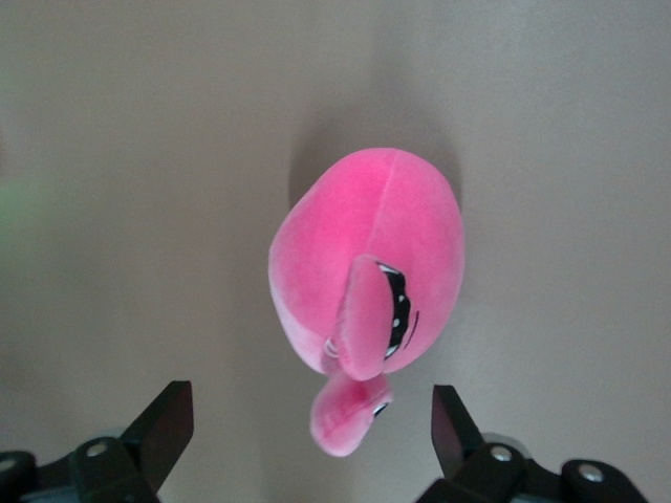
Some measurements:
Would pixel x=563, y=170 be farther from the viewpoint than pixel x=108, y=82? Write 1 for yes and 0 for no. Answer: 0
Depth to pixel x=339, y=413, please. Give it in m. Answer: 0.223 meters
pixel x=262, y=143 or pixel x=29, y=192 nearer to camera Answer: pixel x=262, y=143
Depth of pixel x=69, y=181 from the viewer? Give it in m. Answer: 0.441 meters
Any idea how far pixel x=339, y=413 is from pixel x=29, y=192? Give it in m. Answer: 0.456 meters
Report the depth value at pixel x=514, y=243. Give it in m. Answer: 0.337 meters
